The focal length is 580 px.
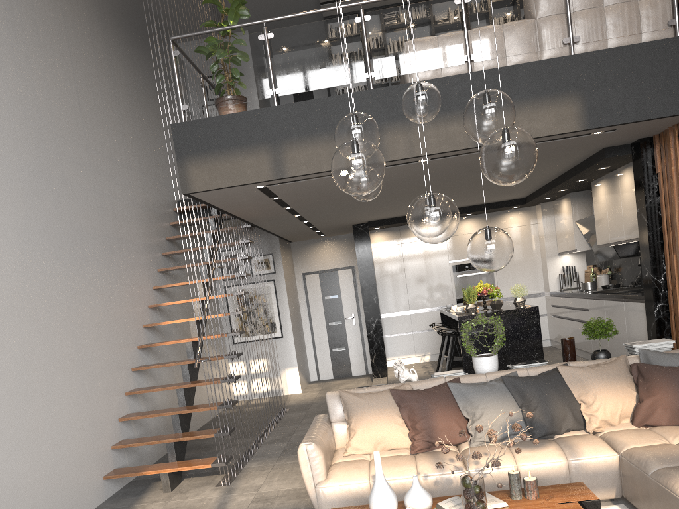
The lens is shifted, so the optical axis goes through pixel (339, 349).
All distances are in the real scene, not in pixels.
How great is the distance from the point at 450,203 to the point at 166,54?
25.7 ft

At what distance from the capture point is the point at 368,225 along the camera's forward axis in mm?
9182

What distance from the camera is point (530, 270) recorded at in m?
9.50

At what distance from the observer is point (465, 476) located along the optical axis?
2.84m

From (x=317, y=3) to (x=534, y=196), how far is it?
438 centimetres

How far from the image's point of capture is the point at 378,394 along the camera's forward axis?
178 inches

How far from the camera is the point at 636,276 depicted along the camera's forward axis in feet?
24.1

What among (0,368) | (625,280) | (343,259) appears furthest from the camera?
(343,259)

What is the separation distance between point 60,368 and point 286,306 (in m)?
5.09

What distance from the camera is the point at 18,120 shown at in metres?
4.82

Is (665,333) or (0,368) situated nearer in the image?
(0,368)

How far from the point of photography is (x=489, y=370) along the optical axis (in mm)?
4883

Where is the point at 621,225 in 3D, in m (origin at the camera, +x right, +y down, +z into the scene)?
(3.21, -1.41, 6.61)

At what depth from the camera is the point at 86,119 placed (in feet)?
19.7

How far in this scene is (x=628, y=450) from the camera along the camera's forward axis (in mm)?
3674

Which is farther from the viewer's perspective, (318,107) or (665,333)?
(665,333)

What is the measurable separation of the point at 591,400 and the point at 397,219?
557 centimetres

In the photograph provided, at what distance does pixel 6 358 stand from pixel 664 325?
5.78 m

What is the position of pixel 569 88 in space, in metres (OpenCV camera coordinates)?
(1.88, -2.12, 4.72)

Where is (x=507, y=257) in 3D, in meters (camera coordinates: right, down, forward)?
(0.86, -0.47, 2.97)

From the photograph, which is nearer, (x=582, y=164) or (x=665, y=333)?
(x=665, y=333)

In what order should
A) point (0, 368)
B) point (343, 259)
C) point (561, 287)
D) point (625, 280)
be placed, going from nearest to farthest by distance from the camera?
1. point (0, 368)
2. point (625, 280)
3. point (561, 287)
4. point (343, 259)

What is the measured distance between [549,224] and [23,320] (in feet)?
24.8
